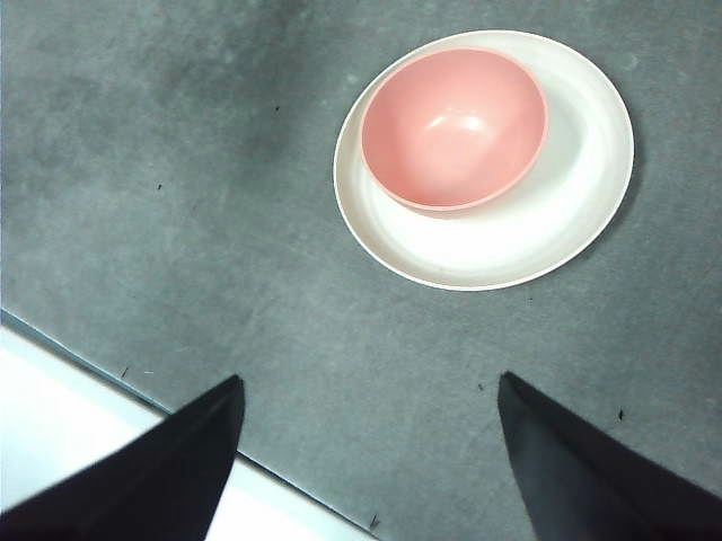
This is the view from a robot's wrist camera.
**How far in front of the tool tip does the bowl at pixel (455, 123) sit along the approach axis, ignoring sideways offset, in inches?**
approximately 12.1 inches

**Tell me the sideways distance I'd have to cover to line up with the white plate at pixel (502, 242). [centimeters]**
9.2 centimeters to the right

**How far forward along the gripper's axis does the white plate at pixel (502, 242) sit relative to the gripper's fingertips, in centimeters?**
approximately 23.5 centimeters

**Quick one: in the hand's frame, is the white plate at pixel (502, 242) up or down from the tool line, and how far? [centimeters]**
4.0 centimeters down

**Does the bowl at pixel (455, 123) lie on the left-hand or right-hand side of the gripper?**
right

